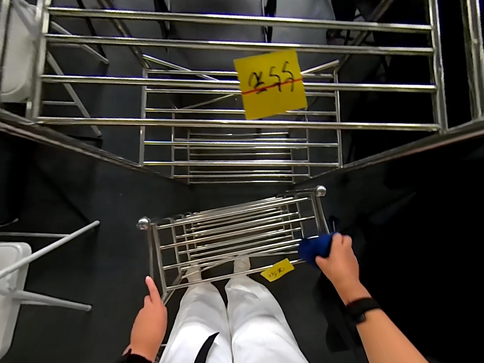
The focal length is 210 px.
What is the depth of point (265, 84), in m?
0.297
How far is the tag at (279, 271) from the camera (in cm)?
63.3
